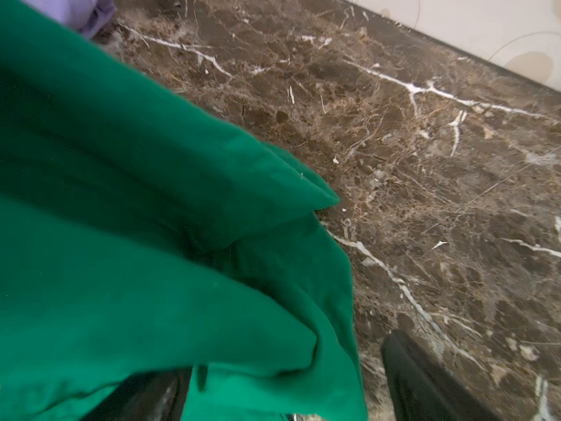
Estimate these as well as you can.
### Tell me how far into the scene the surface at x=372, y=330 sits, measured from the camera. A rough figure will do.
Its depth is about 21 cm.

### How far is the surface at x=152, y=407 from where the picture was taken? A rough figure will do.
It's about 7 cm away.

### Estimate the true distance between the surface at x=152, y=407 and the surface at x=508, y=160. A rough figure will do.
It's about 38 cm.

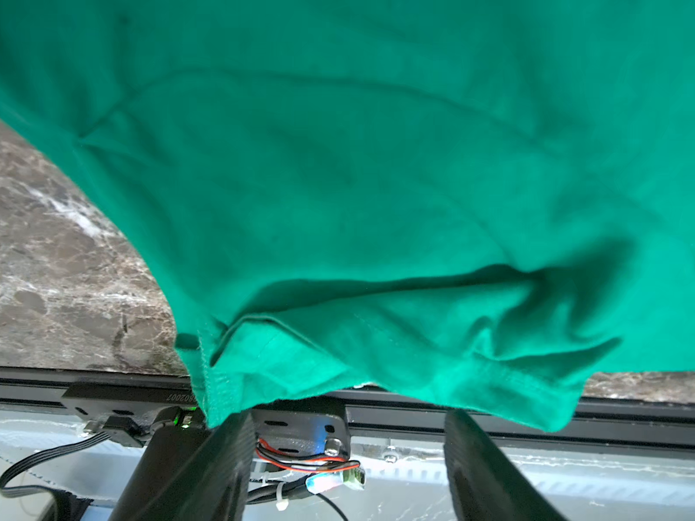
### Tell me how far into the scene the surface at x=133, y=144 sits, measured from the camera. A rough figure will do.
Its depth is about 9 cm.

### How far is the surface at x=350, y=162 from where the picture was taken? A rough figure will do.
It's about 9 cm away.

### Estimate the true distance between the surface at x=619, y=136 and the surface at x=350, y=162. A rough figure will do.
It's about 7 cm.

